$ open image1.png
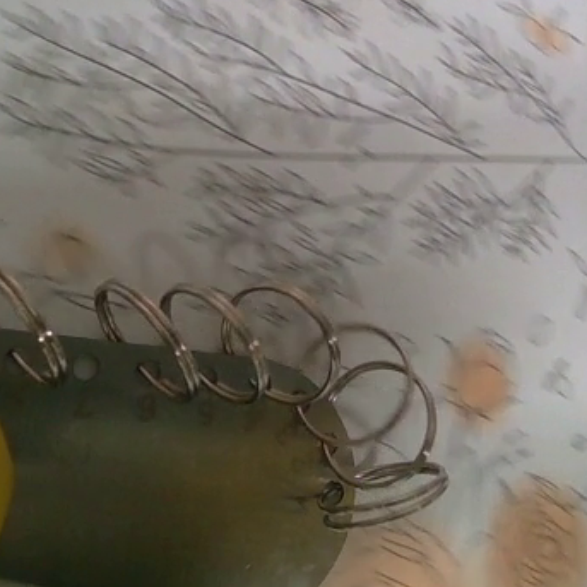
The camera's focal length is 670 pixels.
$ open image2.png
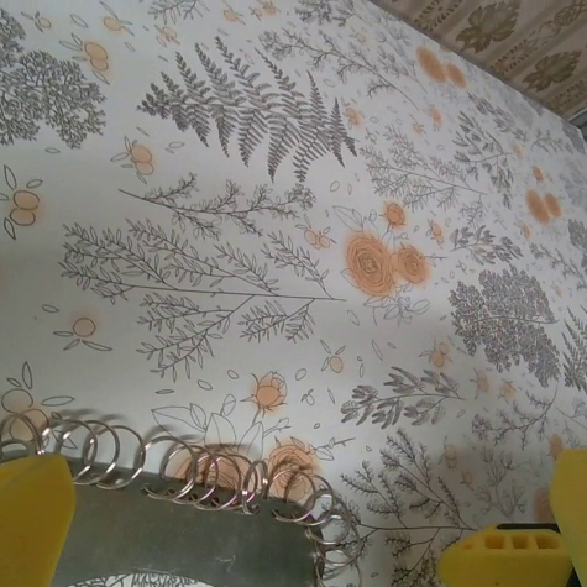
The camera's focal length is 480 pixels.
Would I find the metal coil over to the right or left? left
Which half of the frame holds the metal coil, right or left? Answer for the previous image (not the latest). right
